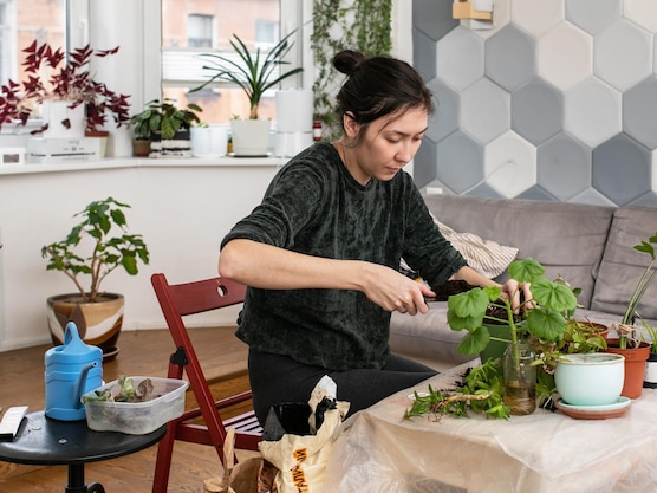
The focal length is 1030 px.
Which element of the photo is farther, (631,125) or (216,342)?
(216,342)

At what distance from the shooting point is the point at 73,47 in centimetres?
491

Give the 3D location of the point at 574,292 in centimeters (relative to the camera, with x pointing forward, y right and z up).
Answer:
(193, 46, -9)

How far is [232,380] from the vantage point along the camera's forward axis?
420 cm

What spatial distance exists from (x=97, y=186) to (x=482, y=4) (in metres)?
1.92

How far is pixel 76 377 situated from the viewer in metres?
2.05

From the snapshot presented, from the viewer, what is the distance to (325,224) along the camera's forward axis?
2.18 meters

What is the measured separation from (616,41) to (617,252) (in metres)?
0.85

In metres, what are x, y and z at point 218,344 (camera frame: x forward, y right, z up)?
(4.64, -0.50, -0.44)

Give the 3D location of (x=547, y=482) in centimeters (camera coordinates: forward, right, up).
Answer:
(153, 33, -35)

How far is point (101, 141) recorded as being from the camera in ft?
15.8

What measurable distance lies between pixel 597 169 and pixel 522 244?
438 millimetres

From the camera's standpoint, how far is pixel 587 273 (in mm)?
3810

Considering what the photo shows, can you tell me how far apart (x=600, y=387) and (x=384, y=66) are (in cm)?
81

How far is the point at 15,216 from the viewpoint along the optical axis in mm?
4471

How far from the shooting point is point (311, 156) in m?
2.18

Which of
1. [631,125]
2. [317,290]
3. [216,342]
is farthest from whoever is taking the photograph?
[216,342]

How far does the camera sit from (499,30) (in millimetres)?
4323

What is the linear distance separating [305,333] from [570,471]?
0.79 m

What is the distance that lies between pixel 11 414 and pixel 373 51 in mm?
3065

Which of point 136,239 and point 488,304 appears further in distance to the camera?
point 136,239

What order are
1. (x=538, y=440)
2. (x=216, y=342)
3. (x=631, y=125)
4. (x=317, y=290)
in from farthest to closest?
(x=216, y=342) > (x=631, y=125) > (x=317, y=290) > (x=538, y=440)
